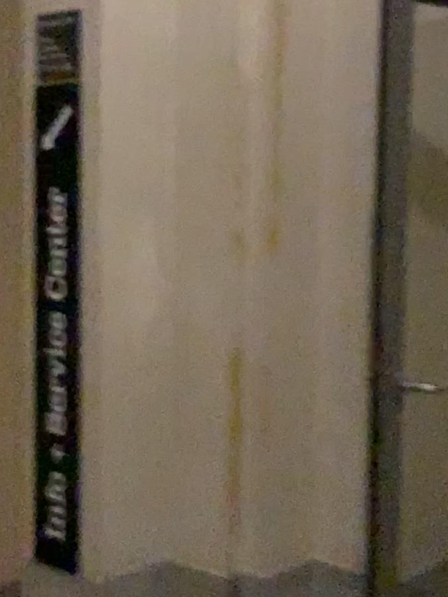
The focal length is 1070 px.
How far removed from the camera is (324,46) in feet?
10.5

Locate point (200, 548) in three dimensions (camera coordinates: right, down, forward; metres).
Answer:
(-0.08, 0.79, 3.38)

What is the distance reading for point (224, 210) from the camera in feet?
10.6

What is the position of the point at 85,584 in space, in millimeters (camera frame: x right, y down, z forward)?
(-430, 884, 3315)

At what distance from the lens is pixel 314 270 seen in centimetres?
330

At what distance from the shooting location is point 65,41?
124 inches

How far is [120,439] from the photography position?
130 inches

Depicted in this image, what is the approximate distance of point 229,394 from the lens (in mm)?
3269

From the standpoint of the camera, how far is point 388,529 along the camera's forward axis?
2.96 m

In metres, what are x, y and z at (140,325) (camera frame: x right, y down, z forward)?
(-0.26, 0.08, 3.30)

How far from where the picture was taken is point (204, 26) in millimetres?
3203

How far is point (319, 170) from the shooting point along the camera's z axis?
3253mm
